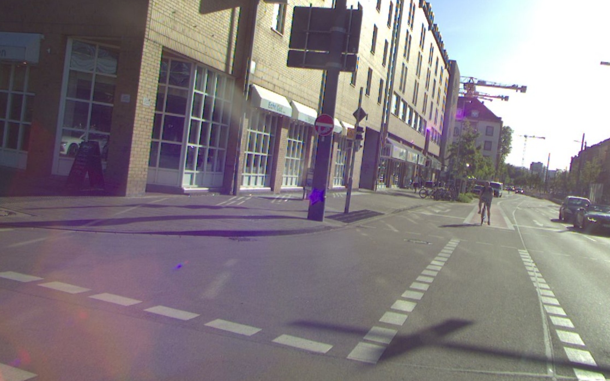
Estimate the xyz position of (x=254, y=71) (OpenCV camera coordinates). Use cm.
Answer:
(-175, -408, 1926)

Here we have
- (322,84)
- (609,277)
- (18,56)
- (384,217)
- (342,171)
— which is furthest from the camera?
(342,171)

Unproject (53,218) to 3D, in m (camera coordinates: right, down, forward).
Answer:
(-4.52, 0.48, 10.27)

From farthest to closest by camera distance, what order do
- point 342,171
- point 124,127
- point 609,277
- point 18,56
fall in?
point 342,171, point 18,56, point 124,127, point 609,277

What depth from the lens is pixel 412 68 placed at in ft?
164

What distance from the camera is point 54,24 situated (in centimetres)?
1515

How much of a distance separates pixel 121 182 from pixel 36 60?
4420 mm

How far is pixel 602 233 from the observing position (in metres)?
25.8

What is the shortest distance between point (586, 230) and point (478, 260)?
55.3ft

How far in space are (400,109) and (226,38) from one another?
31.4 metres

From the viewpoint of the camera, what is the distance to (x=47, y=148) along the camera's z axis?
15213 millimetres

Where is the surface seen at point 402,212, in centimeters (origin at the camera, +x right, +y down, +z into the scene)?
(463, 101, 2500)

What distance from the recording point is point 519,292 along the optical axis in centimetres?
823

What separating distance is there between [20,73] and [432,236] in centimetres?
1267

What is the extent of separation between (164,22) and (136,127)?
9.14 ft

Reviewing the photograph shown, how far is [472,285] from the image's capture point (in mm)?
8385

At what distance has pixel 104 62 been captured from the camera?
51.1ft

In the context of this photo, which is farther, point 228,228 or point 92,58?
point 92,58

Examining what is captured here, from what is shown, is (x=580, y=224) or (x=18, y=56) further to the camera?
(x=580, y=224)

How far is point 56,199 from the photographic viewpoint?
12.2m

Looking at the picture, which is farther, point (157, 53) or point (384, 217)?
point (384, 217)

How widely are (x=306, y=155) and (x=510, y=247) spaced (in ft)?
42.4

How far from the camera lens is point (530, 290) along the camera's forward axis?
337 inches
